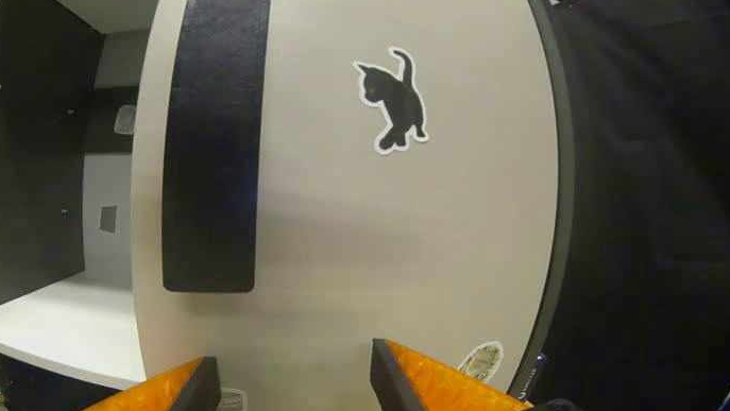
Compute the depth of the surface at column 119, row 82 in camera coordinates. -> 40.7cm
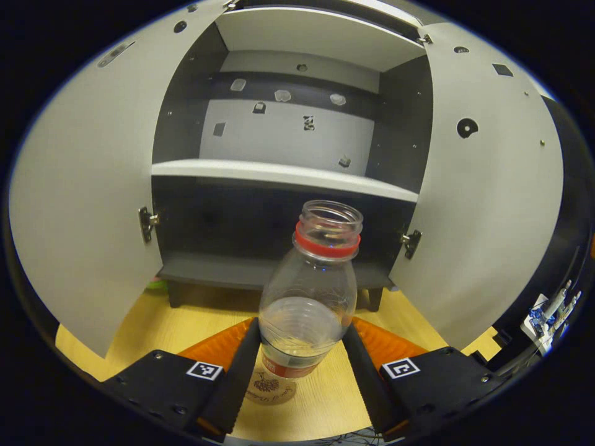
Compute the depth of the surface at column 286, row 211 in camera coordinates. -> 53.5cm
